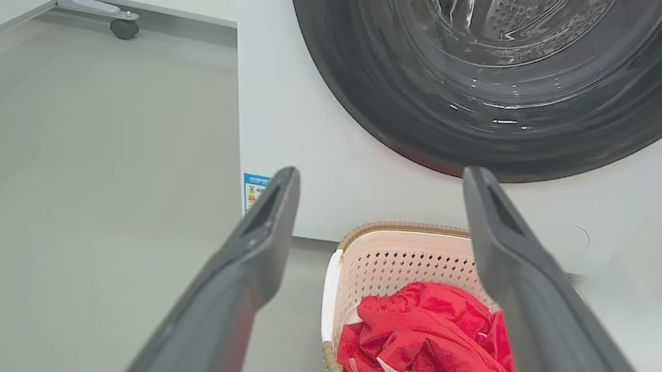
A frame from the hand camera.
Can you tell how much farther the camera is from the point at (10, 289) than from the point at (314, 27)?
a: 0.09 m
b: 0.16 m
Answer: b
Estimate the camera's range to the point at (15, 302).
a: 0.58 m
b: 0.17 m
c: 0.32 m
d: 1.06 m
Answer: a
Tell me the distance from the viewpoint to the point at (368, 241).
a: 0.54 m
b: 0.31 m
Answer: a
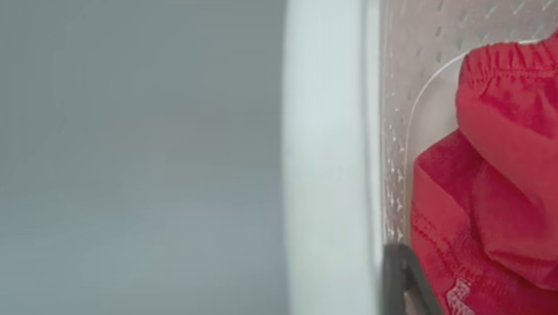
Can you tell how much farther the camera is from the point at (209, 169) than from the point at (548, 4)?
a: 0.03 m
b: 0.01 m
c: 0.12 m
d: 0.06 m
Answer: d
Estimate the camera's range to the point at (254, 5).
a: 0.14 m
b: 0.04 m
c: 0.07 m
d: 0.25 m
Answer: d
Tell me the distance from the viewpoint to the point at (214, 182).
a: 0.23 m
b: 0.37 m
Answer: a
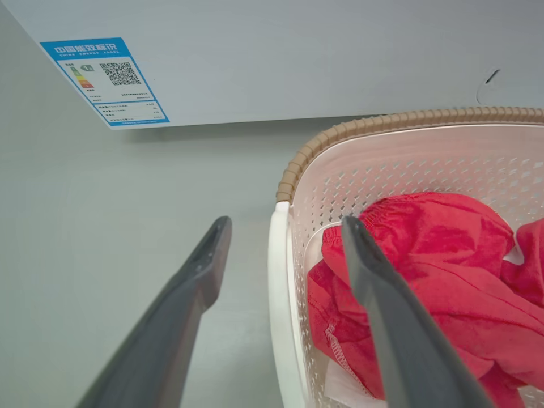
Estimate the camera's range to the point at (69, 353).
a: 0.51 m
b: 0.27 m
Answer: b
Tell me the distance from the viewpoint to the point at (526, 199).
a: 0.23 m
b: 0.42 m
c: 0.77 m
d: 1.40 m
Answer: a
